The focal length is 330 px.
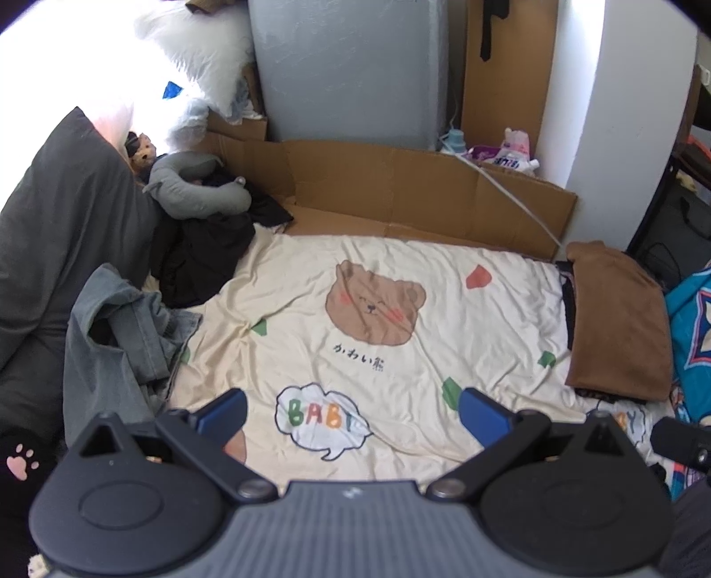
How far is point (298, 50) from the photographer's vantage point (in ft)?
1.948

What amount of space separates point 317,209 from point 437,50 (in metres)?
0.571

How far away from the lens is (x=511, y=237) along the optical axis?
28.91 inches

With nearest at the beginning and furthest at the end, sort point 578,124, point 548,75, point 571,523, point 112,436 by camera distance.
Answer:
point 571,523 → point 112,436 → point 578,124 → point 548,75

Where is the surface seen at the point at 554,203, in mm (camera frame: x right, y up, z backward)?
(453, 241, -605)

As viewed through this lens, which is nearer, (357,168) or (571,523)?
(571,523)

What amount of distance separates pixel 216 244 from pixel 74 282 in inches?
14.40

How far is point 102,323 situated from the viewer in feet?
1.596

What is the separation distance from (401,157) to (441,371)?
1.648ft

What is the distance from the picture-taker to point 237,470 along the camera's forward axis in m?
0.065

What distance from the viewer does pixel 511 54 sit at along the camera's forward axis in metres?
0.603

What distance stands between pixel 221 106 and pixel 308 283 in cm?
53.3

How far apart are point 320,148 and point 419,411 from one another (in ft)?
2.229

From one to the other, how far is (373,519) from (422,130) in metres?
0.827

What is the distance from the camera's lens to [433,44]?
52.9 cm

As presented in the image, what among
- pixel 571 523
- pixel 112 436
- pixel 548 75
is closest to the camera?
pixel 571 523

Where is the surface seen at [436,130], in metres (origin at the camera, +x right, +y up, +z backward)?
(0.210, 0.458, -0.724)

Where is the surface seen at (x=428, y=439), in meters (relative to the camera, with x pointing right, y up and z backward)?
(0.122, -0.212, -0.496)

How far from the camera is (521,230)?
0.707m

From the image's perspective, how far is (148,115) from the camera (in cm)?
70.1

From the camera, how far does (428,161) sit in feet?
2.285

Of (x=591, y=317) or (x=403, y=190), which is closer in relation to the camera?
(x=591, y=317)

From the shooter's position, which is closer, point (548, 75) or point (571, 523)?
point (571, 523)
